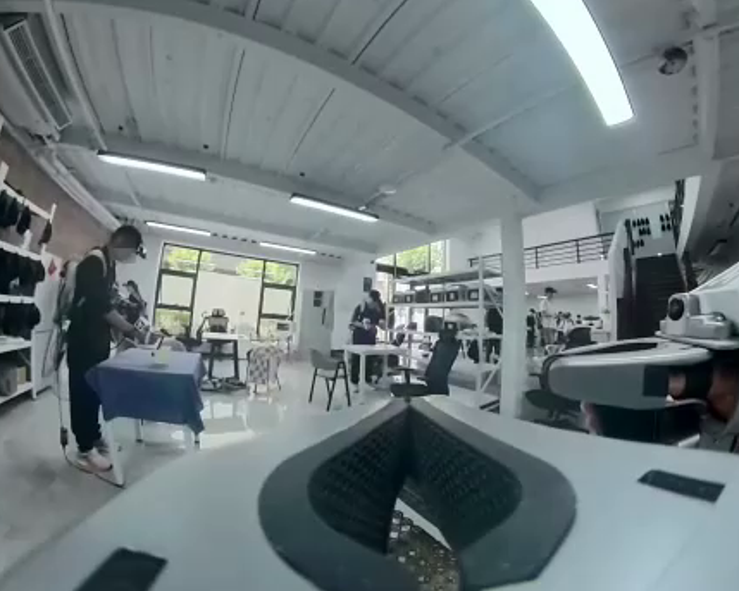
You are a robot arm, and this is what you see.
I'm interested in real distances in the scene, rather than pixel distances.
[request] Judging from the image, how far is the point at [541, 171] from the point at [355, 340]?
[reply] approx 3.82 m
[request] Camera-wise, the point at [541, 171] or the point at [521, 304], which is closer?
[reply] Going with the point at [541, 171].
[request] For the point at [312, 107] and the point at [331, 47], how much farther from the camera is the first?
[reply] Estimated 0.62 m.
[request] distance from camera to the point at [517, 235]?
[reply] I'd estimate 3.03 m.
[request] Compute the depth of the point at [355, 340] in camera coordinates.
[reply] Somewhere near 4.54 m.
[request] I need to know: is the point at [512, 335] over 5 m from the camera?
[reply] no
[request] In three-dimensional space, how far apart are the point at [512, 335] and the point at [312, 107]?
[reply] Around 3.32 m.
